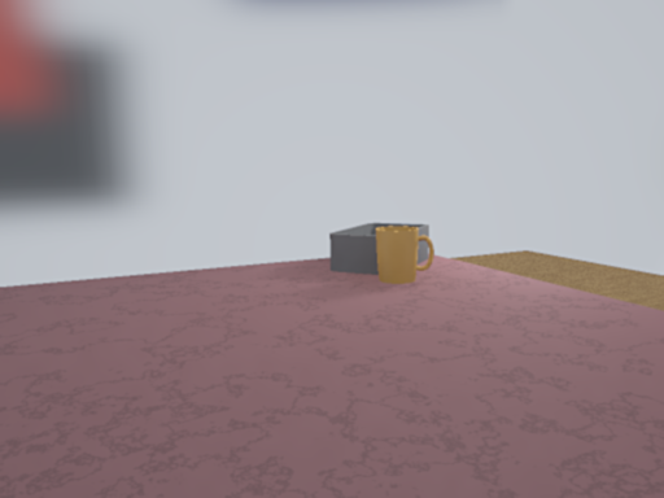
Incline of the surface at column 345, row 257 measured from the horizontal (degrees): 90
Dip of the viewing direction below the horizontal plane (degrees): 9
